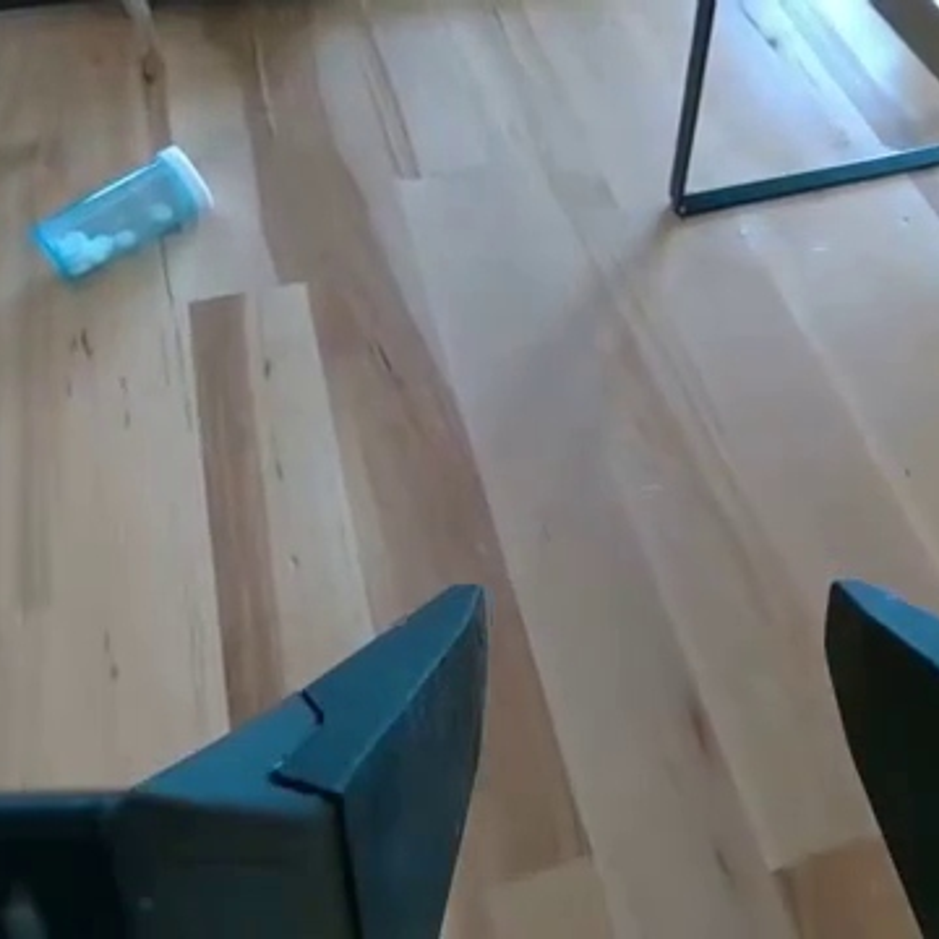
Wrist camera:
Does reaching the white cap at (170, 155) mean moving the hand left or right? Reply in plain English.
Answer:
In this image, the white cap at (170, 155) sits on the gripper's left.
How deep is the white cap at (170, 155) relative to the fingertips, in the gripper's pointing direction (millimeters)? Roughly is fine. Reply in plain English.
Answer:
In the gripper's forward direction, the gap from the tips to the white cap at (170, 155) measures 249 millimetres.
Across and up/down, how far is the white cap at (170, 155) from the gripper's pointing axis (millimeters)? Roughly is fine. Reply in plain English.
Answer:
To center the white cap at (170, 155) on the tool axis, the gripper moves 173 millimetres left and 56 millimetres up.
